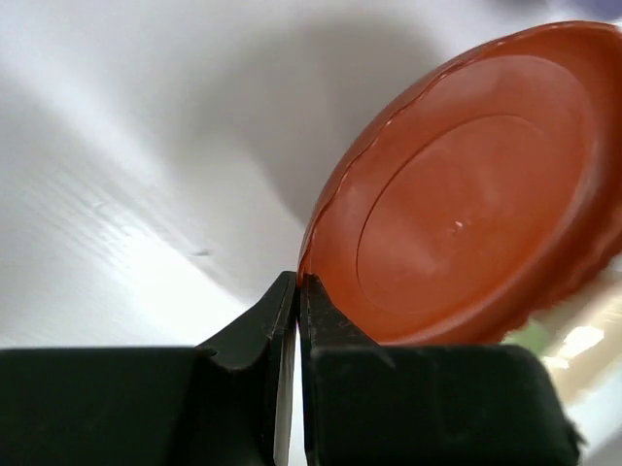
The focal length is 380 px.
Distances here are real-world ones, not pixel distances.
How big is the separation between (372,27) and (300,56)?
0.127 feet

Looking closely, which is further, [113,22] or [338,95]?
[338,95]

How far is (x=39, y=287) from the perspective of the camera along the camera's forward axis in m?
0.18

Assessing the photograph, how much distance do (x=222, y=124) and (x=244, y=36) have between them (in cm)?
3.9

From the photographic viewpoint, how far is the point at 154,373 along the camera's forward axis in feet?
0.11

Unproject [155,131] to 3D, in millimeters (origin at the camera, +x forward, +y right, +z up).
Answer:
(165, -69, 47)

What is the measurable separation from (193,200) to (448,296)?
13.5cm

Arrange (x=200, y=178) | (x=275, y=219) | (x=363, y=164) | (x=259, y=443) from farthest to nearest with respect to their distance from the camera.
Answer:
(x=275, y=219), (x=200, y=178), (x=363, y=164), (x=259, y=443)

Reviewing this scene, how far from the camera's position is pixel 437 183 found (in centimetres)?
14.7

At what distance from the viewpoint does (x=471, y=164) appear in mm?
149

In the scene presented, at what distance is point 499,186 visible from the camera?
16.2cm

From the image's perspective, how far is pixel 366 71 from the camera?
0.19m

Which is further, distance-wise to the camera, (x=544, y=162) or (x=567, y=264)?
(x=567, y=264)

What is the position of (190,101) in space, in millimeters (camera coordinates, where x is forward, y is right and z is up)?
(165, -54, 60)

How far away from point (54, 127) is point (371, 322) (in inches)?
6.18

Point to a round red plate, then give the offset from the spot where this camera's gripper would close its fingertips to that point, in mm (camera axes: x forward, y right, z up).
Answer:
(466, 194), offset (8, 69, 34)

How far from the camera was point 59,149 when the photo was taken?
154 millimetres

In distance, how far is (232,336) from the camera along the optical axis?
0.08 metres
